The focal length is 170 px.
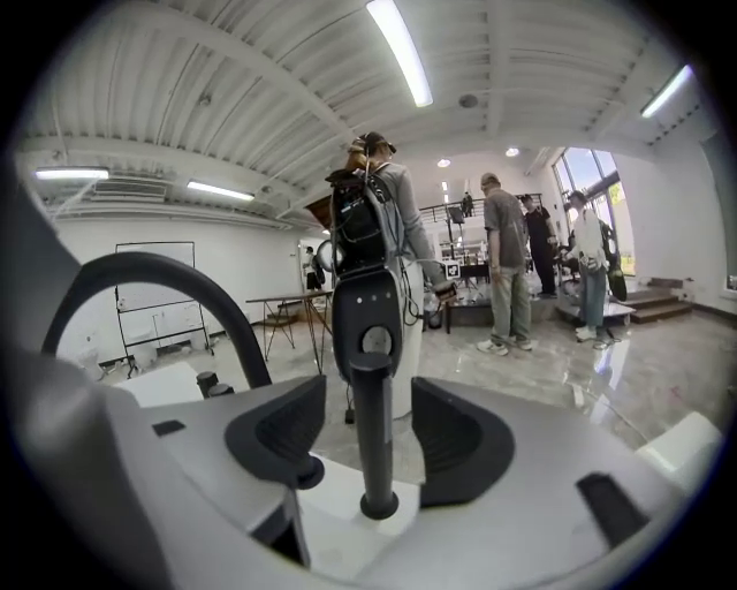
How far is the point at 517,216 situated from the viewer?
1.204 meters

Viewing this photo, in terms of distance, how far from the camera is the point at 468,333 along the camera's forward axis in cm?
204.1

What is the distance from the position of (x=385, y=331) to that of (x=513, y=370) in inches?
49.54

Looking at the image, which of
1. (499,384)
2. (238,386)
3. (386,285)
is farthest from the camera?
(238,386)

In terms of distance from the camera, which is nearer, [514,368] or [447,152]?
[514,368]

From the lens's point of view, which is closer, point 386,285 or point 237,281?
point 386,285

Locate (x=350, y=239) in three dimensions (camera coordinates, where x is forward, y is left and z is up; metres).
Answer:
(0.770, 0.078, 0.250)

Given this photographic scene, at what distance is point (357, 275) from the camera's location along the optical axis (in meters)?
0.695

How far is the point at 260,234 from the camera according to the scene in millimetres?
3953

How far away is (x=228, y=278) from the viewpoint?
10.781ft

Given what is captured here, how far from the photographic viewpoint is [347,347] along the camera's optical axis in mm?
734

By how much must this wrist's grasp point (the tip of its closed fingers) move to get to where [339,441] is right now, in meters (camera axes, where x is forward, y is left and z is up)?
(0.660, 0.148, -0.750)

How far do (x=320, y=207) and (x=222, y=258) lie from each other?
8.413ft

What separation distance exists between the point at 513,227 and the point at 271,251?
4964mm

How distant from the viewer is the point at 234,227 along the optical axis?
10.900 feet

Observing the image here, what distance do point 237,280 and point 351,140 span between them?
3.678 meters

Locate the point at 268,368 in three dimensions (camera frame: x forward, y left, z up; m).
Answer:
(1.691, 1.098, -0.826)

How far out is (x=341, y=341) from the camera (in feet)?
2.411

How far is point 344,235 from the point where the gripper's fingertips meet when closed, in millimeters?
733

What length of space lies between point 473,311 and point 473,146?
251.6 cm

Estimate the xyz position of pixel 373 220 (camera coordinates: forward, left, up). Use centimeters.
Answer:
(67.7, -2.4, 29.9)

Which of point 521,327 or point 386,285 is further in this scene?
point 521,327

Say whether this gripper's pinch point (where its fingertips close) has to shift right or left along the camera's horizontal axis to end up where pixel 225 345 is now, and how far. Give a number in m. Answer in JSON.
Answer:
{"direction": "left", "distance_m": 2.487}

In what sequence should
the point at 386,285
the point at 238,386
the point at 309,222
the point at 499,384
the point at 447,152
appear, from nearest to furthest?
the point at 386,285 < the point at 499,384 < the point at 238,386 < the point at 447,152 < the point at 309,222

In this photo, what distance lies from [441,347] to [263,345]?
2574 mm

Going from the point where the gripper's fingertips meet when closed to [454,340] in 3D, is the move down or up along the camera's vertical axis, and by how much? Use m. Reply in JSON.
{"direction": "down", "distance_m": 0.507}

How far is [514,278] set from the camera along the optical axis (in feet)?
4.466
